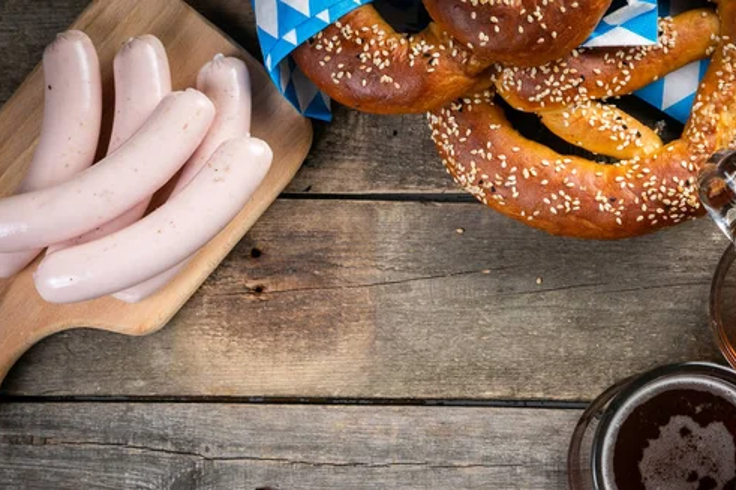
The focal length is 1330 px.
- What's the physical length of the white sausage at 222,129 (millimetres)? Tell me briefly.
- 131 millimeters or so.
